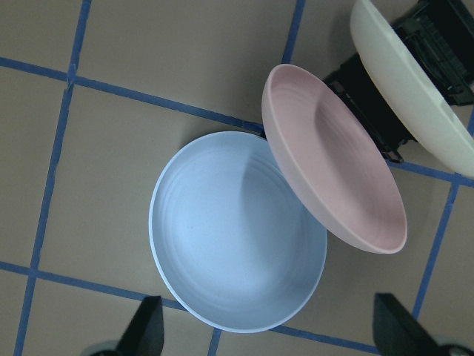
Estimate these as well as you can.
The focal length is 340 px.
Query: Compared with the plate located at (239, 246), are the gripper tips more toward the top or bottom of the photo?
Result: Bottom.
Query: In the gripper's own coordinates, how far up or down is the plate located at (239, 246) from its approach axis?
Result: 4.1 centimetres down.
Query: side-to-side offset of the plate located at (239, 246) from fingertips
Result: 1.3 centimetres left.
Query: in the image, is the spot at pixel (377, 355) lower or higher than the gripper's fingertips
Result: Lower.
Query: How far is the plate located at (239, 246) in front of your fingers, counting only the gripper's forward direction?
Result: 21.6 centimetres.
